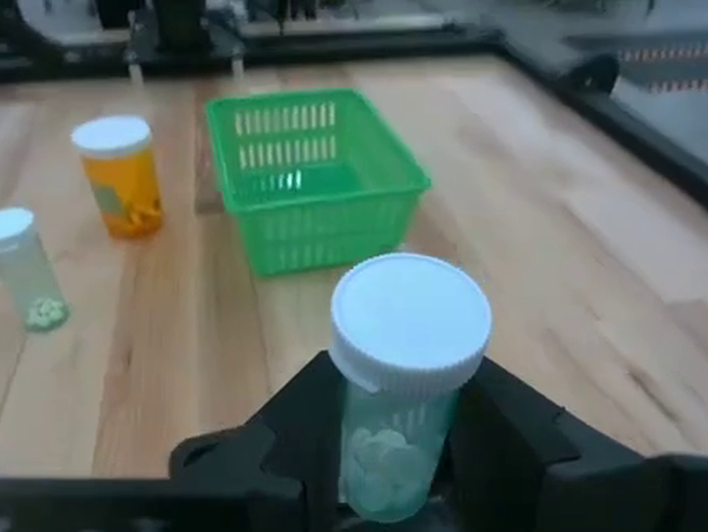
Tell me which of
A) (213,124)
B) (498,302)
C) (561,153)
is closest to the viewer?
(498,302)

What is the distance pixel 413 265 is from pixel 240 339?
194 mm

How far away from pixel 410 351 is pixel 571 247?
0.296 m

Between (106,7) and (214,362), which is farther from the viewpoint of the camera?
(106,7)

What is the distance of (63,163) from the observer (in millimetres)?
407

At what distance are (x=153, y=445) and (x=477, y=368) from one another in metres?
0.184

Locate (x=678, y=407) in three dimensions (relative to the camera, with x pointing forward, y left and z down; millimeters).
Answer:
(250, -153, 67)

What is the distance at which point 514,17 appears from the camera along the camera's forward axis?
9.997 feet

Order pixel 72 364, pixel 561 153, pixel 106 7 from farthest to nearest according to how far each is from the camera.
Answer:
1. pixel 106 7
2. pixel 561 153
3. pixel 72 364

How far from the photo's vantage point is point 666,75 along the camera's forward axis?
8.206 ft

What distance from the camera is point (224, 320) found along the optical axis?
282 mm

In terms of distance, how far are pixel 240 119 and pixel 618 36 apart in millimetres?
3077

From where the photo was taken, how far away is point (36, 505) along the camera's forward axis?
3.4 centimetres

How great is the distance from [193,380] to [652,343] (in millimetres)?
239

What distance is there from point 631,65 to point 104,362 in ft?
9.604

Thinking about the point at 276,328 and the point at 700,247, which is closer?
the point at 276,328

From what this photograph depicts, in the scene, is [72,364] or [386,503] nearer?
[386,503]

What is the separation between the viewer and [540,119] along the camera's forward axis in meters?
0.501

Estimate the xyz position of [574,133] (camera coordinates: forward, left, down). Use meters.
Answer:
(0.478, -0.197, -0.118)

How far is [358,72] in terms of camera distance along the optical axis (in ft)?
1.919

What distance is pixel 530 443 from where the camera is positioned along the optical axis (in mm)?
65

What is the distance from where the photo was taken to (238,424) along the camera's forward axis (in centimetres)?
23.4

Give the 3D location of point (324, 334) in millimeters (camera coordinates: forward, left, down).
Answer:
(278, 16, 37)
